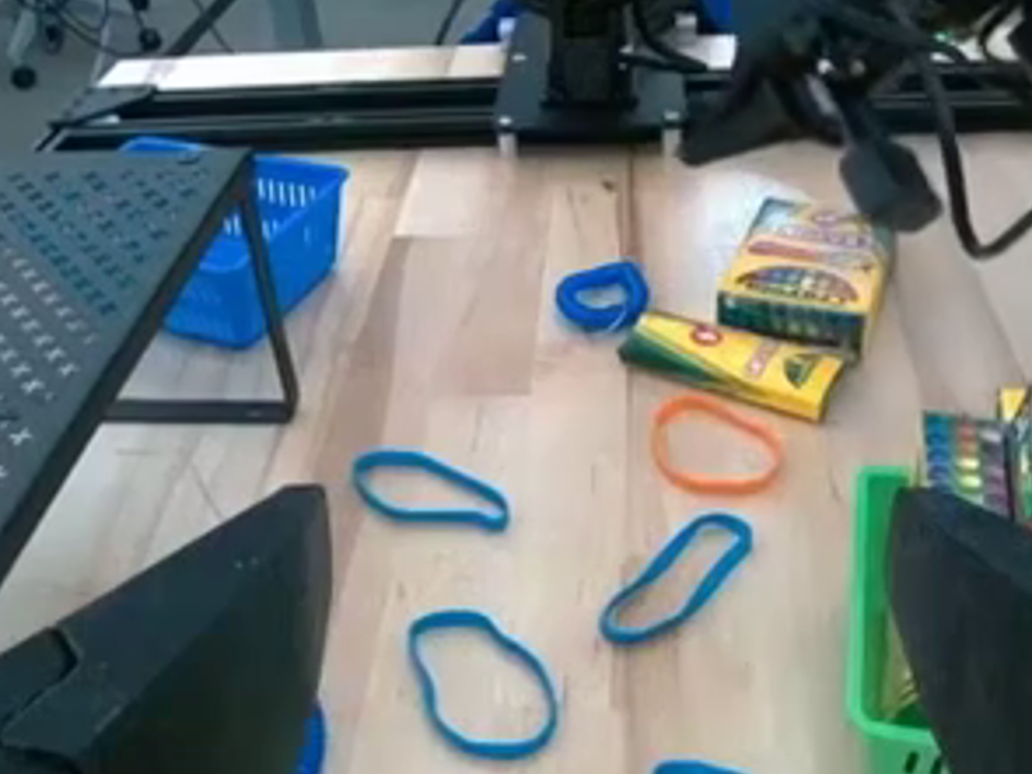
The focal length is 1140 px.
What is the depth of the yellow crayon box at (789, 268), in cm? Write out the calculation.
Physical span ≈ 7.8 cm
Edges: (734, 255), (884, 291)
Apparent span = sqrt((884 - 734)^2 + (291 - 255)^2) = 154 px
Distance from the camera = focal length * physical span / apparent span = 1140 * 7.8 / 154 = 57.7 cm
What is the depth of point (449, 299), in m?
0.616
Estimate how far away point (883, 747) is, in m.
0.327
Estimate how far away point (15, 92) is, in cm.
293.7
